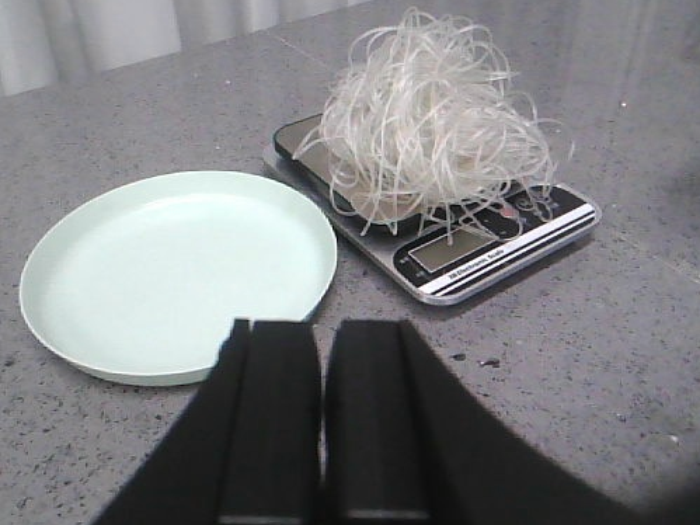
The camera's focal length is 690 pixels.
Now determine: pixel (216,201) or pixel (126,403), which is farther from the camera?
Pixel (216,201).
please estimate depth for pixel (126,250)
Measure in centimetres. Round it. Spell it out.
Forty-four centimetres.
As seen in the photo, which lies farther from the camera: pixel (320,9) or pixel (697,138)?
Pixel (320,9).
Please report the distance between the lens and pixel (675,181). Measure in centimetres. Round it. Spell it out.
Fifty centimetres.
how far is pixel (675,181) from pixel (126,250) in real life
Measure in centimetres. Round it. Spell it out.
Thirty-eight centimetres.
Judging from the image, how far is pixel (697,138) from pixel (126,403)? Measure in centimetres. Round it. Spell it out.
Forty-six centimetres.
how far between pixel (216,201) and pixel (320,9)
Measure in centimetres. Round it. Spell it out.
Forty-two centimetres.
